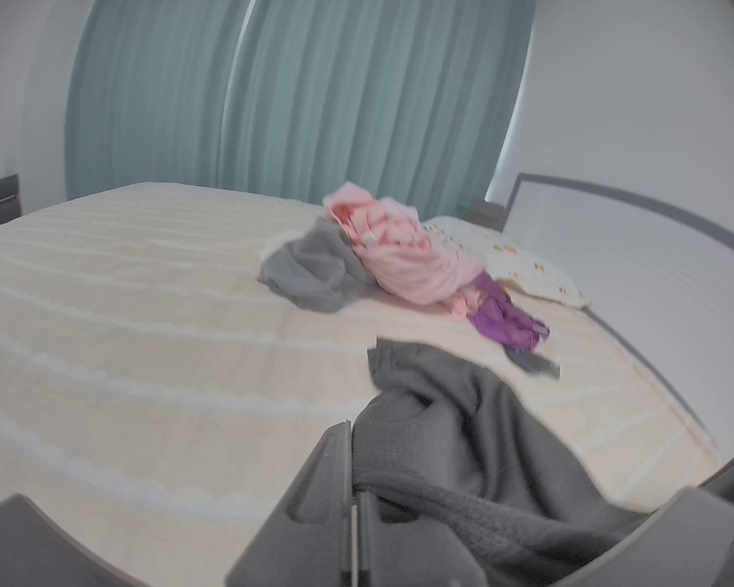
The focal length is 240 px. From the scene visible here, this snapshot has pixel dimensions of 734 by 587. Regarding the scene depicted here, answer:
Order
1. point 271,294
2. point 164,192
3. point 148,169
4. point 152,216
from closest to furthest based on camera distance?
point 271,294, point 152,216, point 164,192, point 148,169

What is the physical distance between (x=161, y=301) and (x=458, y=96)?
1727mm

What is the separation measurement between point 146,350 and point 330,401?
0.576 feet

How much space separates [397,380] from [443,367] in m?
0.04

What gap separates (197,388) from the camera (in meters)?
0.16

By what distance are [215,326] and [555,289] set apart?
882 millimetres

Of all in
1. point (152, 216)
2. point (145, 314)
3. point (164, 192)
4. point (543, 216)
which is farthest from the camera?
point (543, 216)

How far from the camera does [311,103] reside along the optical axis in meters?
1.13

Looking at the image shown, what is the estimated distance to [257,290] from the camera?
30.4cm

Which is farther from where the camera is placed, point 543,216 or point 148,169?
point 148,169

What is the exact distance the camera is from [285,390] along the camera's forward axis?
0.606ft

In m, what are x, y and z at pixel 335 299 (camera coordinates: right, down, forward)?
(-0.040, 0.008, 0.308)

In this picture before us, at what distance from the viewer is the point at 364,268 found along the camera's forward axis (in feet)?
1.11

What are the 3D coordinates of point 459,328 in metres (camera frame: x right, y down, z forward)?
(0.145, 0.054, 0.364)

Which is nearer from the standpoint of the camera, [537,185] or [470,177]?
[537,185]

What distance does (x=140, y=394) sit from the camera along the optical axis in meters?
0.13

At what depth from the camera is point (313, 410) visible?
17.7cm

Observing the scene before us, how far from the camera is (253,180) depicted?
130.0 centimetres

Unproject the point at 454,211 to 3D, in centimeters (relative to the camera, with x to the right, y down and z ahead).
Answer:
(60.2, -56.3, 157.3)

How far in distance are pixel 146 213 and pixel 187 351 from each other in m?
0.59

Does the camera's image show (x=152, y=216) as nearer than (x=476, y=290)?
No

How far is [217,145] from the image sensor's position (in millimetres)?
1168

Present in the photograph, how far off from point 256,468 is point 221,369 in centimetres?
9.2
